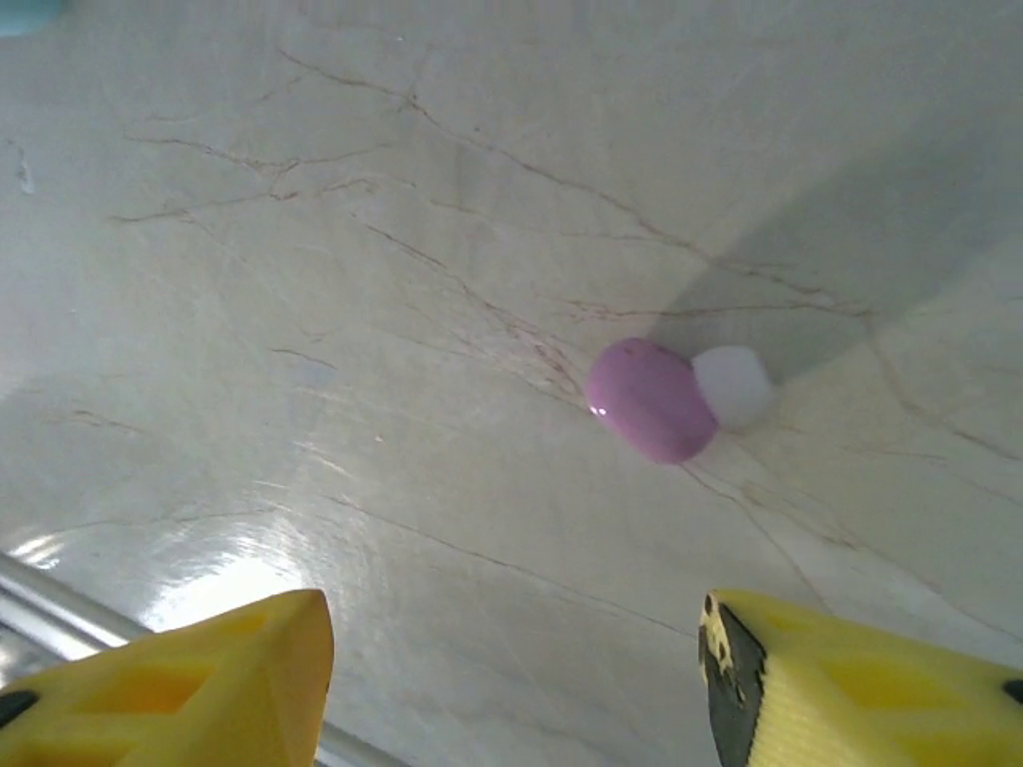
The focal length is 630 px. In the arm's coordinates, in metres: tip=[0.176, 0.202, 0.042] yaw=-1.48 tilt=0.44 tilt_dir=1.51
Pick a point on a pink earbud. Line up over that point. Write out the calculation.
Pink earbud: pixel (648, 400)
Spot straight below the gripper: (586, 506)
Offset right in the picture ≈ 0.013 m
Offset up in the picture ≈ 0.028 m
Picture right, in the arm's axes = (cos(yaw), sin(yaw)) = (cos(-1.48), sin(-1.48)) = (0.091, -0.996)
Picture up, in the arm's axes = (-sin(yaw), cos(yaw)) = (0.996, 0.091)
Move = offset right × picture right + offset up × picture up = 0.013 × (0.091, -0.996) + 0.028 × (0.996, 0.091) = (0.029, -0.010) m
New position = tip + move = (0.176, 0.202) + (0.029, -0.010) = (0.205, 0.192) m
Distance to move = √(0.029² + (-0.010)²) = 0.031 m
Already lined up (within 0.02 m)? 0.031 ≥ 0.02, so no
